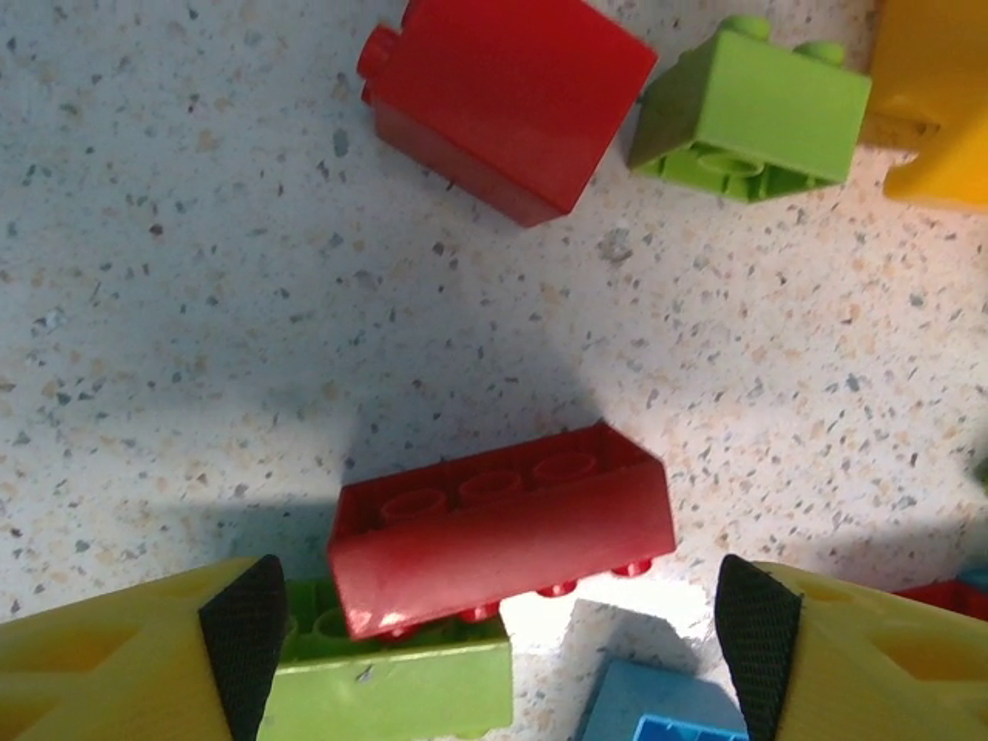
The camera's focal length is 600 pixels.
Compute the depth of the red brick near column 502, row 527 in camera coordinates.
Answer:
about 11.0 centimetres
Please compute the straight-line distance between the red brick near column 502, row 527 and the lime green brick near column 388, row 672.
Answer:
about 3.4 centimetres
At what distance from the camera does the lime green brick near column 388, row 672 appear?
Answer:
about 11.0 centimetres
